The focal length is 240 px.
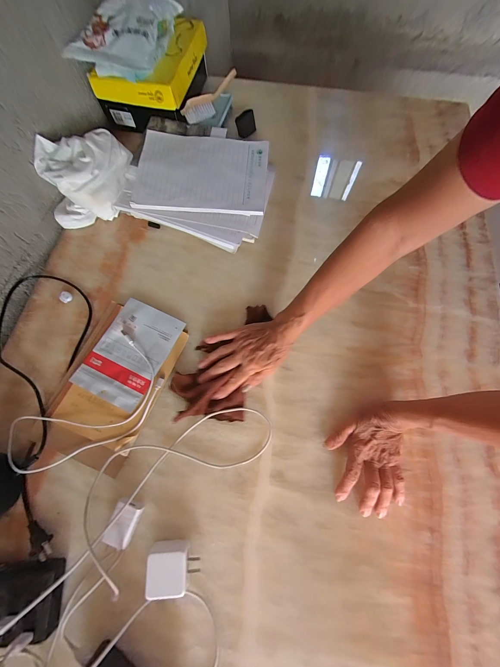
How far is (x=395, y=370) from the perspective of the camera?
411 millimetres

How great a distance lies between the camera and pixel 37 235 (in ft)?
1.56

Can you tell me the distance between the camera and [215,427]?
384mm

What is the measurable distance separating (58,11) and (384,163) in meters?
0.68

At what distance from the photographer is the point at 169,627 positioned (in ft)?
1.01

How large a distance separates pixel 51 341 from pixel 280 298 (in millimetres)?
418

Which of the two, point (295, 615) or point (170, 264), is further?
point (170, 264)

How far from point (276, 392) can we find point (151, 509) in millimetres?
249

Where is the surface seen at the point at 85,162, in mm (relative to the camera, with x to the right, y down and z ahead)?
(-308, -319, 453)

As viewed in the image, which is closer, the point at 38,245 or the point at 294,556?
the point at 294,556

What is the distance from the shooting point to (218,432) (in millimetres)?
382

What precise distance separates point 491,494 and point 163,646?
0.49 m

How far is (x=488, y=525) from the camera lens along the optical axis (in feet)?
1.12

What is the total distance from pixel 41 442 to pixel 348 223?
66.6cm

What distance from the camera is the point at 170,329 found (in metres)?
0.43

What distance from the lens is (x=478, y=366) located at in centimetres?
41.5

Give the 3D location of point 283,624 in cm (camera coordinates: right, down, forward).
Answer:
(4.3, 37.1, 31.0)

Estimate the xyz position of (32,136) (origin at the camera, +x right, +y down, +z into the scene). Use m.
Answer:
(-0.388, -0.350, 0.432)

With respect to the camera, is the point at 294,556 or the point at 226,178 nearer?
the point at 294,556

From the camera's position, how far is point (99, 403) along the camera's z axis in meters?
0.39

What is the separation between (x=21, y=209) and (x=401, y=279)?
0.72 m
